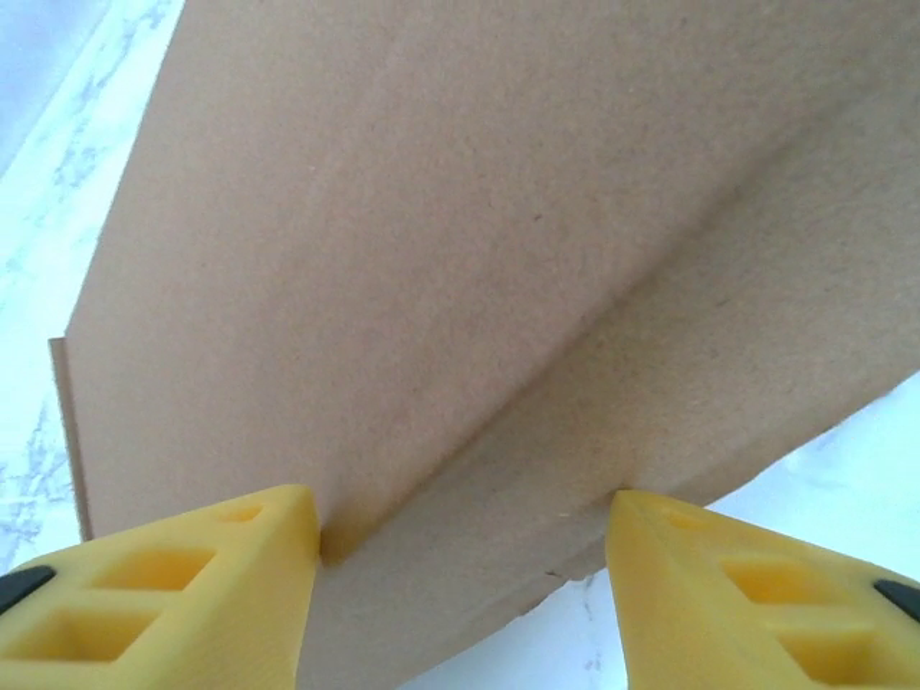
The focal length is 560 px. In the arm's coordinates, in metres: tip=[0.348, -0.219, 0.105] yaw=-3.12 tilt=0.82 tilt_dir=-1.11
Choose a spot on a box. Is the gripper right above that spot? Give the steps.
Box: pixel (475, 286)
Spot straight below the gripper: (463, 518)
Error right in the image ≈ 0.012 m
Error up in the image ≈ 0.033 m
Image right, in the arm's axes = (cos(yaw), sin(yaw)) = (cos(-3.12), sin(-3.12)) = (-1.000, -0.022)
Image up, in the arm's axes = (-sin(yaw), cos(yaw)) = (0.022, -1.000)
Move = error right · image right + error up · image up = 0.012 · (-1.000, -0.022) + 0.033 · (0.022, -1.000) = (-0.011, -0.033) m
New position = tip + move = (0.348, -0.219) + (-0.011, -0.033) = (0.337, -0.252) m
Length of the move = √((-0.011)² + (-0.033)²) = 0.035 m
Lined up (within 0.02 m)? 0.035 ≥ 0.02, so no
